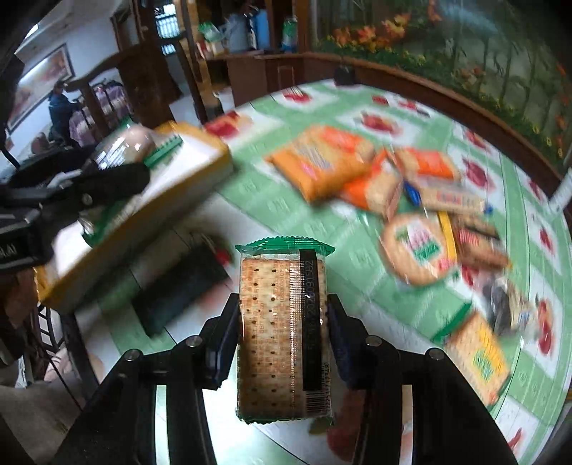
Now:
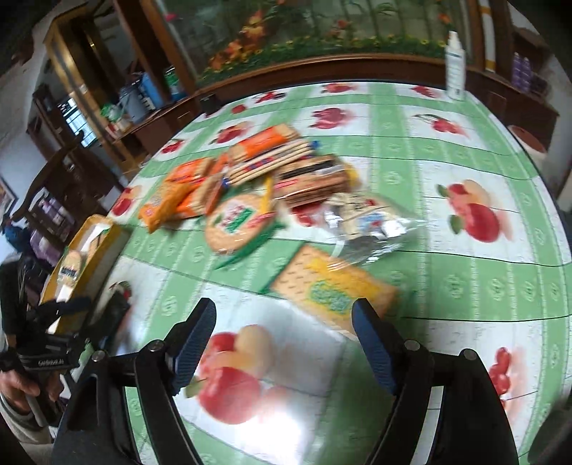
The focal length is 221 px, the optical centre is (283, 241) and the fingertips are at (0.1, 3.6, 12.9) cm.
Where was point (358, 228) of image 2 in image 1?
[517, 322]
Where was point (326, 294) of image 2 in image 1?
[482, 362]
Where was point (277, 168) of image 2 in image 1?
[460, 214]
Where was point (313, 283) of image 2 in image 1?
[477, 350]
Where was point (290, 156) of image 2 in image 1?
[470, 208]
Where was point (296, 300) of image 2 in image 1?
[466, 360]
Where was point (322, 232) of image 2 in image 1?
[477, 299]
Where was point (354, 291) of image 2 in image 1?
[494, 364]
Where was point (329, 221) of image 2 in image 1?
[492, 296]
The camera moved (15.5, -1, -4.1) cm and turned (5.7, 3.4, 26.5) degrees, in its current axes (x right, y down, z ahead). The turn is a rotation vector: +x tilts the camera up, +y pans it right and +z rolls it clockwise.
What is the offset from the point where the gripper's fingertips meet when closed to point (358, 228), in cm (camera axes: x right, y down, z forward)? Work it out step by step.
Match in image 1: (517, 322)
Lens distortion: too large to triangulate
Depth by eye: about 14.5 cm
Right of the camera: about 5.2 cm
Down from the camera: about -0.9 cm
From the fingertips = (right, down, depth) - fingertips = (5.2, -0.9, 14.5) - (0.1, 3.6, 12.9) = (5.1, -4.5, 1.6) cm
Between the fingers? no
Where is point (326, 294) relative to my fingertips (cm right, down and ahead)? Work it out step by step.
Match in image 1: (482, 362)
Lens distortion: too large to triangulate
Depth by eye: about 14.7 cm
Right of the camera: about 3.0 cm
Down from the camera: about 3.6 cm
From the fingertips = (right, down, depth) - fingertips = (3.0, 3.6, 14.7) - (0.1, 3.6, 12.9) = (2.9, 0.0, 1.8) cm
Between the fingers? no
